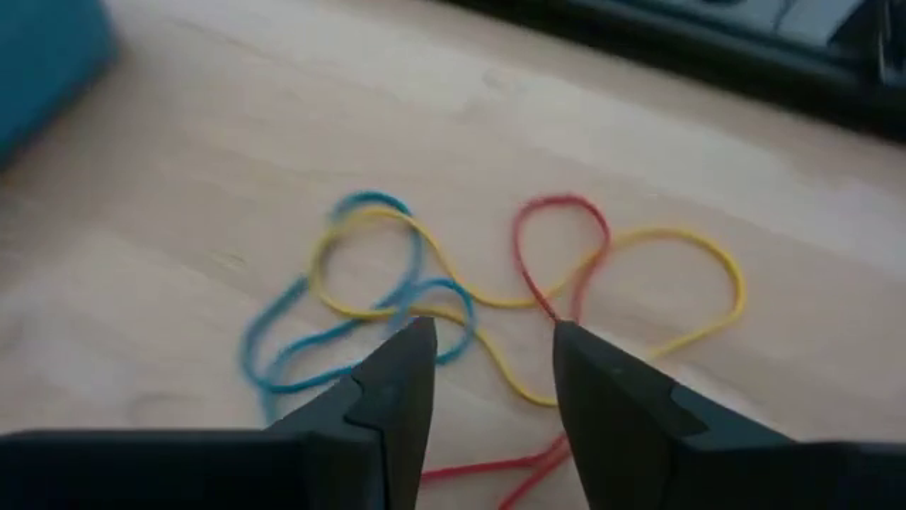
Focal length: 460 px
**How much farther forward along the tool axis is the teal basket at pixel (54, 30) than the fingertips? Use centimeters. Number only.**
8.4

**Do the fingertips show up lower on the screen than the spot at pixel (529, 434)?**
no

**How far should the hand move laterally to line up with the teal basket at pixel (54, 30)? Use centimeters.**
left by 15.3

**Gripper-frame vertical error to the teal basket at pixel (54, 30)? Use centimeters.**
up by 7.5

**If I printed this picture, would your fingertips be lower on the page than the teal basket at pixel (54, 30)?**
yes

